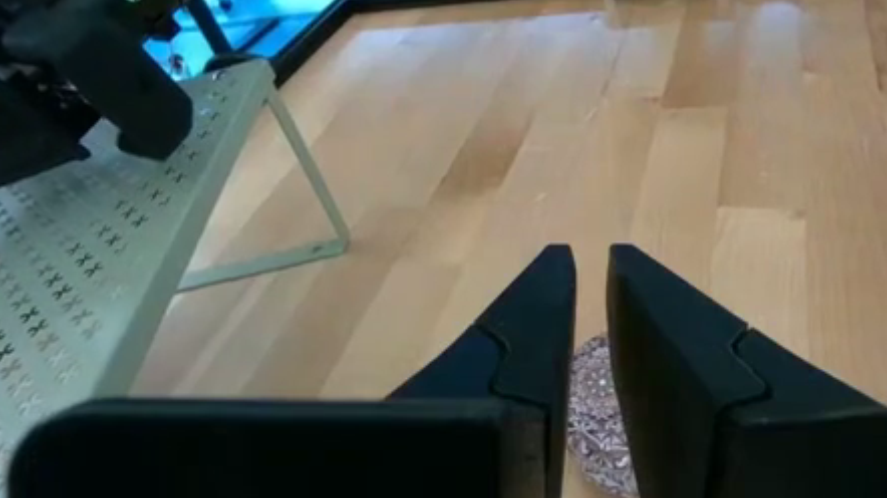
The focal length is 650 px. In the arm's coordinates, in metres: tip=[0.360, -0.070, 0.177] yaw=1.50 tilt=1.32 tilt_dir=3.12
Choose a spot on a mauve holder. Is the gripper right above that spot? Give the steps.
Mauve holder: at (601, 418)
Where the gripper would land: below the image
Gap right in the image ~ -0.011 m
Gap up in the image ~ 0.088 m
Image right, in the arm's axes = (cos(yaw), sin(yaw)) = (cos(1.50), sin(1.50)) = (0.071, 0.997)
Image up, in the arm's axes = (-sin(yaw), cos(yaw)) = (-0.997, 0.071)
Move = gap right * image right + gap up * image up = -0.011 * (0.071, 0.997) + 0.088 * (-0.997, 0.071) = (-0.089, -0.005) m
Target = tip + move = (0.360, -0.070) + (-0.089, -0.005) = (0.271, -0.075) m
Distance to move = sqrt((-0.089)**2 + (-0.005)**2) = 0.089 m
Lined up (within 0.02 m)? 0.089 >= 0.02, so no
